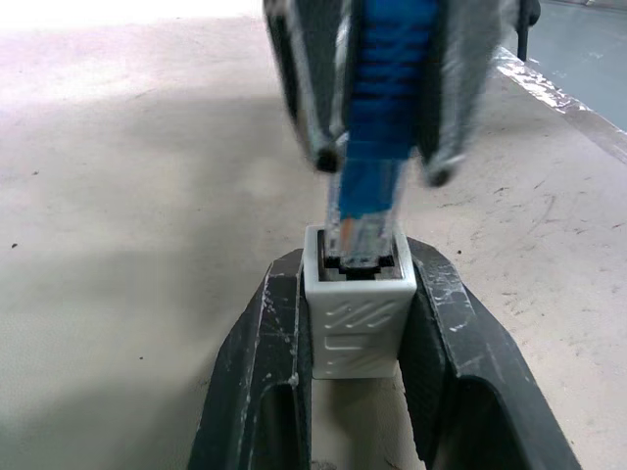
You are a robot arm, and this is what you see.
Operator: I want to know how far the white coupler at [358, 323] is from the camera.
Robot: about 3.0 in
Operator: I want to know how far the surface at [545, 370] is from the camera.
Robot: about 3.6 in
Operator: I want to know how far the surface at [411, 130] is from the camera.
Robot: about 2.3 in
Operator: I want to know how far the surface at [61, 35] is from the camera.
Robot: about 8.7 in
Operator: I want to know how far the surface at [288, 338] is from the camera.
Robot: about 2.5 in
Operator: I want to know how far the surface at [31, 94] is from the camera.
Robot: about 6.9 in
